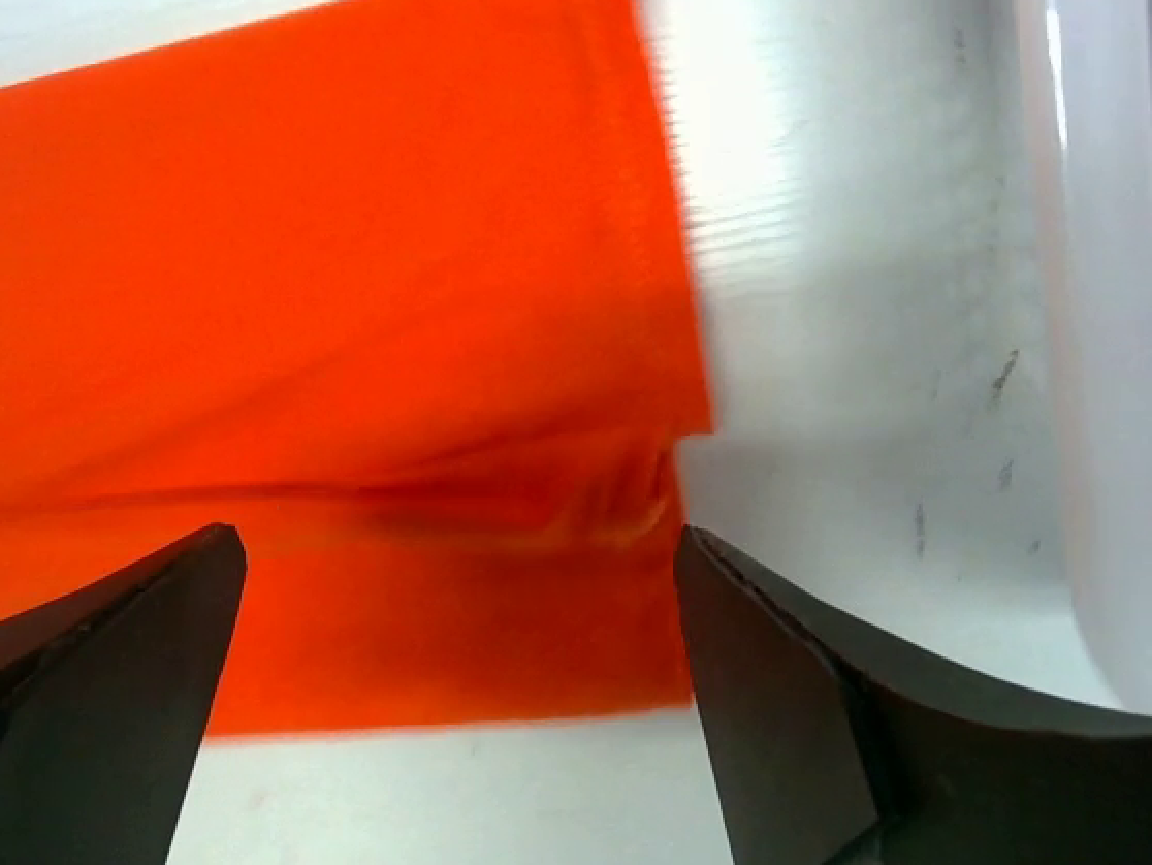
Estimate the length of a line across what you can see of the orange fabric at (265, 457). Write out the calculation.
True span ≈ 20.5 cm
Edges: (242, 28), (280, 729)
Apparent span = √((280 - 242)² + (729 - 28)²) = 702 px
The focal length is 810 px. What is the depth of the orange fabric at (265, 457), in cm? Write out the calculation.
Distance = focal length × true span / apparent span = 810 × 20.5 / 702 = 23.7 cm
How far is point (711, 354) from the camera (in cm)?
21.3
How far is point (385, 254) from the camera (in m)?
0.216
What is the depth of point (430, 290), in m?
0.216
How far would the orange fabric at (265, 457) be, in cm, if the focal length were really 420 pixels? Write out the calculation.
Distance = focal length × true span / apparent span = 420 × 20.5 / 702 = 12.3 cm
